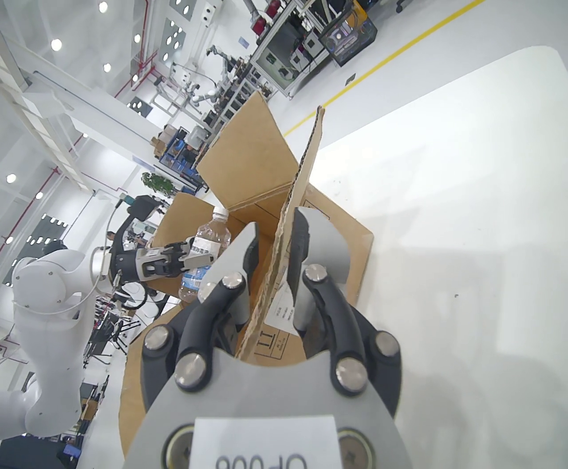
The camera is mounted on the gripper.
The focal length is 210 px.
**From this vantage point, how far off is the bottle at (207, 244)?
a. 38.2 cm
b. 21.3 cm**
a

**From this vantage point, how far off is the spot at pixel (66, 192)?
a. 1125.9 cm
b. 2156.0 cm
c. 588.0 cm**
c

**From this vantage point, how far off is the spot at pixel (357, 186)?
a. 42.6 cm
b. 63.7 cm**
a

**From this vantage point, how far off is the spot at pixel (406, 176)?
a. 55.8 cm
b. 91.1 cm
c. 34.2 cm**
c

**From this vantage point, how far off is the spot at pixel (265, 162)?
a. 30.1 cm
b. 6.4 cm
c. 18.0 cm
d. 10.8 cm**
a

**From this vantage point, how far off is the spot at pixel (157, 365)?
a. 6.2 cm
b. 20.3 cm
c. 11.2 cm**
a

